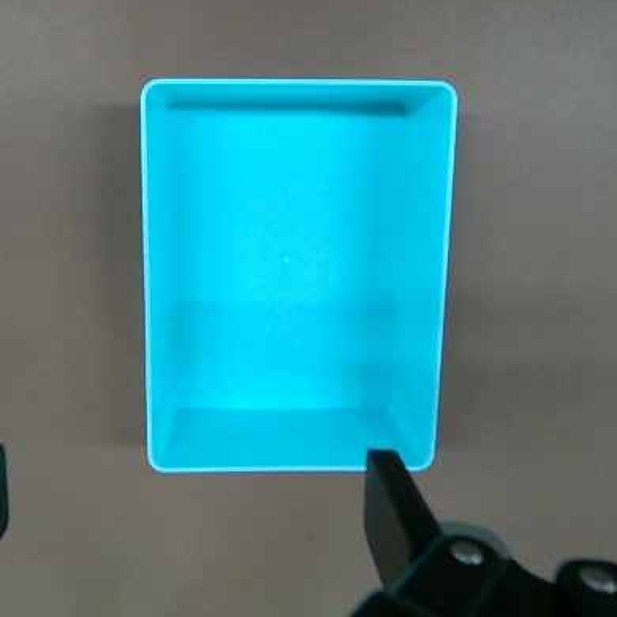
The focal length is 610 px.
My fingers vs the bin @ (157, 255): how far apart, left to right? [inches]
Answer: left 1.9
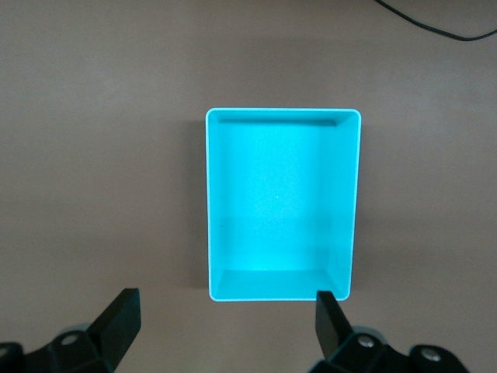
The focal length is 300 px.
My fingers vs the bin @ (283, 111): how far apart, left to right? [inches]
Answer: right 2.6
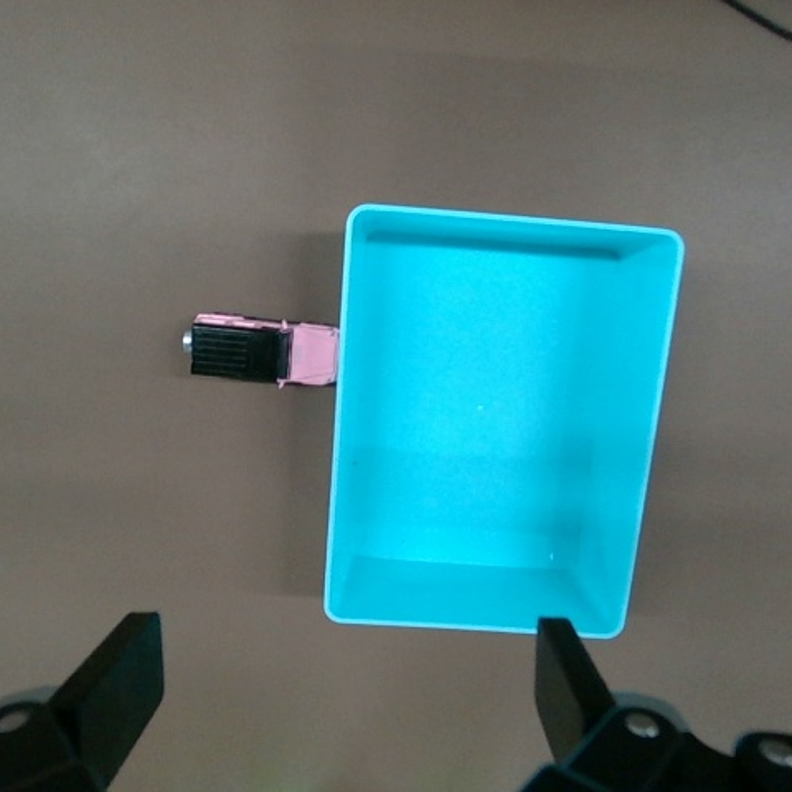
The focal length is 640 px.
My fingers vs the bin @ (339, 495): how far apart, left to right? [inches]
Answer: left 1.2
